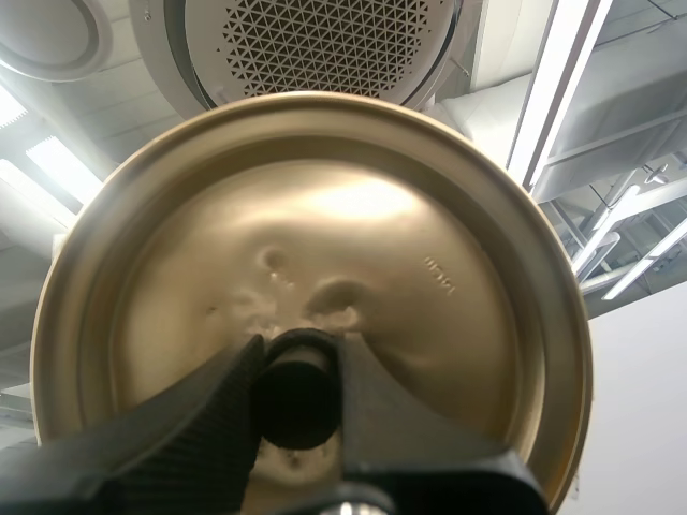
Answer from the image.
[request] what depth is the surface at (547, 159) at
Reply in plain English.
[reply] Seen from the camera, the surface at (547, 159) lies at a depth of 238.8 cm.
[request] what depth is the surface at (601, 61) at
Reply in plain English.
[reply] Seen from the camera, the surface at (601, 61) lies at a depth of 212.7 cm.
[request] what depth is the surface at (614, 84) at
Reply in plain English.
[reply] Seen from the camera, the surface at (614, 84) lies at a depth of 205.8 cm.
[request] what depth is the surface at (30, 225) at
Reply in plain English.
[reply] Seen from the camera, the surface at (30, 225) lies at a depth of 198.2 cm.
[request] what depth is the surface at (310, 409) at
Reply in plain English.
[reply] Seen from the camera, the surface at (310, 409) lies at a depth of 11.1 cm.
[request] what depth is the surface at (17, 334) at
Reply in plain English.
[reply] Seen from the camera, the surface at (17, 334) lies at a depth of 263.7 cm.
